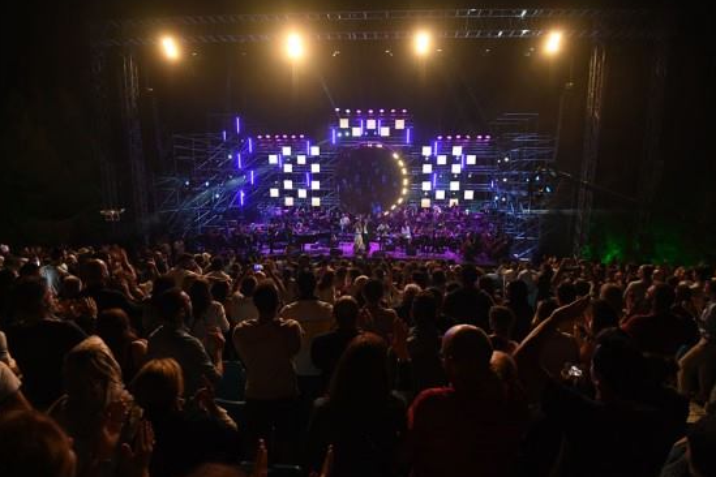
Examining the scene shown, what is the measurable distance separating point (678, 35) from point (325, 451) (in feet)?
59.3

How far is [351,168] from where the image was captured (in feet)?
74.8

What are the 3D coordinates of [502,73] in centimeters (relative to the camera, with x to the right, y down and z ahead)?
(669, -762, 2172)

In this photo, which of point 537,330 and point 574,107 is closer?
point 537,330

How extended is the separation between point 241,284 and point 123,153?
14863mm

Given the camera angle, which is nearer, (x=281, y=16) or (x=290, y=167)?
(x=281, y=16)

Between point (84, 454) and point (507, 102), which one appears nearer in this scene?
point (84, 454)

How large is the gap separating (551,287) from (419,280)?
244cm

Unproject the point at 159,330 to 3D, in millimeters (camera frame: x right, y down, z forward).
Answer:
(-1295, 602, 3094)

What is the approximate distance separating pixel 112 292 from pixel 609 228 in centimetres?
1549

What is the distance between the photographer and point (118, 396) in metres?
2.16

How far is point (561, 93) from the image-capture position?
1919cm

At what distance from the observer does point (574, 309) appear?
2.58m

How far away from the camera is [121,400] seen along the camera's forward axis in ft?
6.18

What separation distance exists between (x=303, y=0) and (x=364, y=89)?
1103cm

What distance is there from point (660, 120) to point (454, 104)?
10.5m

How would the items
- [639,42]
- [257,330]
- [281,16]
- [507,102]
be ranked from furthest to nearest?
[507,102] > [639,42] > [281,16] > [257,330]

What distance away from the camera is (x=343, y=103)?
23956mm

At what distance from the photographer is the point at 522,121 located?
20.6 metres

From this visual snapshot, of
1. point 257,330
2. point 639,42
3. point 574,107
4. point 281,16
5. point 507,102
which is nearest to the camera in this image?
point 257,330

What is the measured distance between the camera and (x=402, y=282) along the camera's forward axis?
867 centimetres

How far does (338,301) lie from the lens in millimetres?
3266

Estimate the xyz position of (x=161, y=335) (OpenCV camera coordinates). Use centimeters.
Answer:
(-126, 62, 304)
